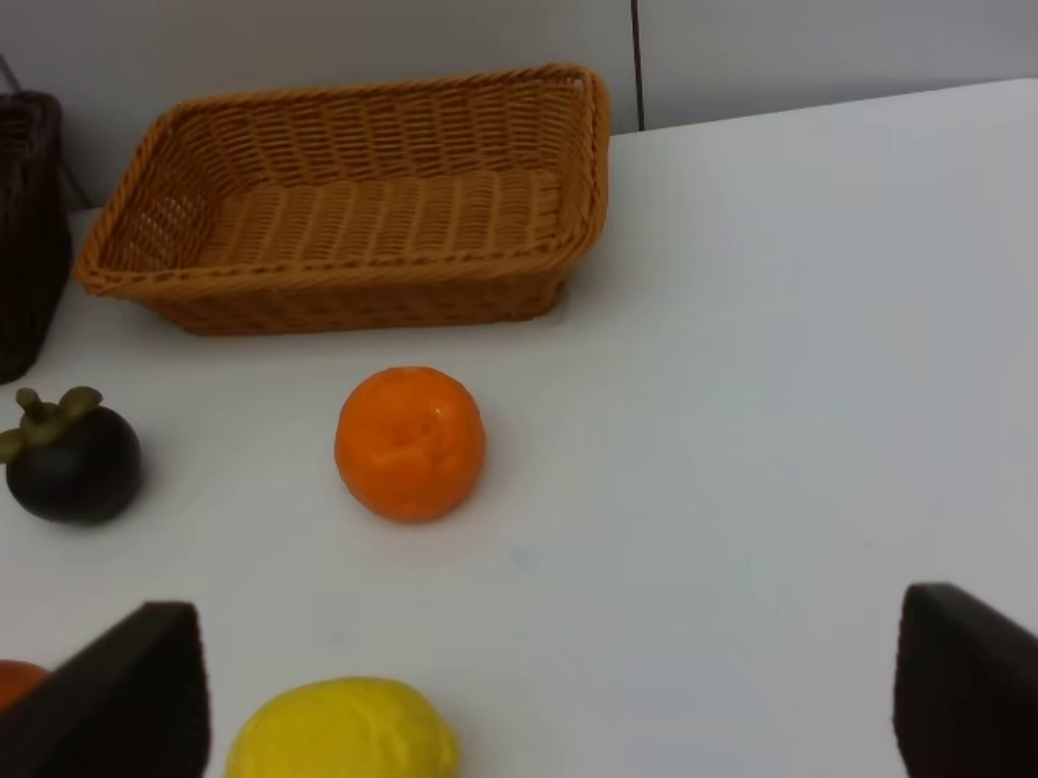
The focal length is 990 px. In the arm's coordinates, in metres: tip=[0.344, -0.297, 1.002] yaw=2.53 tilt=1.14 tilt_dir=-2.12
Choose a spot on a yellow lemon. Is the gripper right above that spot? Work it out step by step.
Yellow lemon: at (359, 728)
Where the gripper would land: below the image
Gap right in the image ≈ -0.080 m
Gap up in the image ≈ 0.088 m
Image right, in the arm's axes = (cos(yaw), sin(yaw)) = (cos(2.53), sin(2.53)) = (-0.819, 0.574)
Image up, in the arm's axes = (-sin(yaw), cos(yaw)) = (-0.574, -0.819)
Move = gap right * image right + gap up * image up = -0.080 * (-0.819, 0.574) + 0.088 * (-0.574, -0.819) = (0.015, -0.118) m
New position = tip + move = (0.344, -0.297) + (0.015, -0.118) = (0.359, -0.415) m
Length of the move = sqrt(0.015^2 + (-0.118)^2) = 0.119 m
Lined up (within 0.02 m)? 0.119 >= 0.02, so no
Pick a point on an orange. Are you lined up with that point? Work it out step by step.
Orange: at (409, 438)
Where the gripper would land: below the image
Gap right in the image ≈ -0.072 m
Gap up in the image ≈ 0.226 m
Image right, in the arm's axes = (cos(yaw), sin(yaw)) = (cos(2.53), sin(2.53)) = (-0.819, 0.574)
Image up, in the arm's axes = (-sin(yaw), cos(yaw)) = (-0.574, -0.819)
Move = gap right * image right + gap up * image up = -0.072 * (-0.819, 0.574) + 0.226 * (-0.574, -0.819) = (-0.071, -0.226) m
New position = tip + move = (0.344, -0.297) + (-0.071, -0.226) = (0.273, -0.523) m
Length of the move = sqrt((-0.071)^2 + (-0.226)^2) = 0.237 m
Lined up (within 0.02 m)? 0.237 >= 0.02, so no
